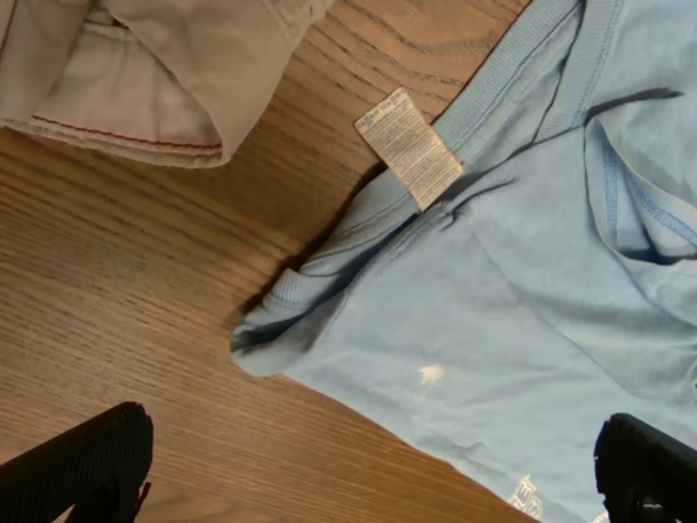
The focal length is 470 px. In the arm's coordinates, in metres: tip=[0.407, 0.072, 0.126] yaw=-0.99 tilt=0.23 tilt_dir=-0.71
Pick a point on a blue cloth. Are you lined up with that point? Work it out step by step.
Blue cloth: at (606, 284)
Going straight down, the gripper lands at: (312, 227)
Offset right in the image ~ 0.154 m
Offset up in the image ~ -0.038 m
Image right, in the arm's axes = (cos(yaw), sin(yaw)) = (cos(-0.99), sin(-0.99)) = (0.549, -0.836)
Image up, in the arm's axes = (-sin(yaw), cos(yaw)) = (0.836, 0.549)
Move = offset right * image right + offset up * image up = 0.154 * (0.549, -0.836) + (-0.038) * (0.836, 0.549) = (0.053, -0.150) m
New position = tip + move = (0.407, 0.072) + (0.053, -0.150) = (0.460, -0.078) m
Distance to move = sqrt(0.053**2 + (-0.150)**2) = 0.159 m
Lined up (within 0.02 m)? 0.159 >= 0.02, so no
